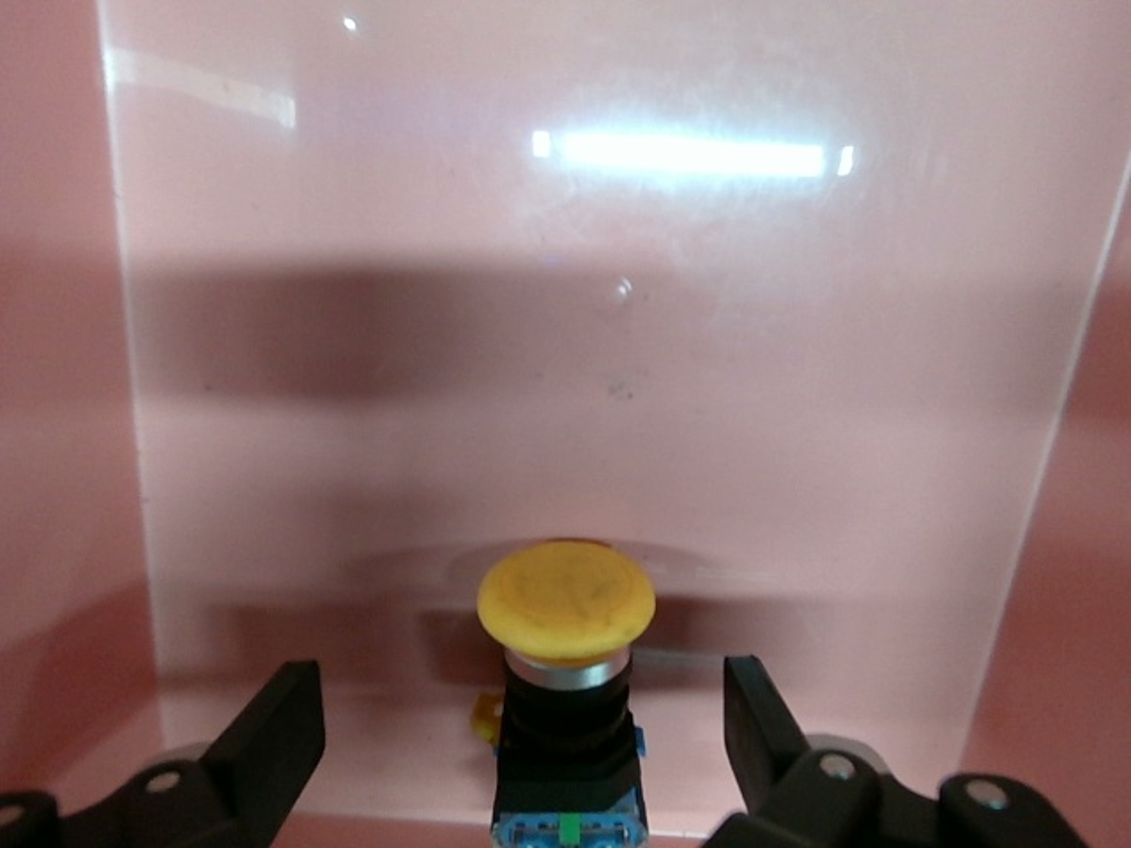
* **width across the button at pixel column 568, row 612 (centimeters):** 3.7
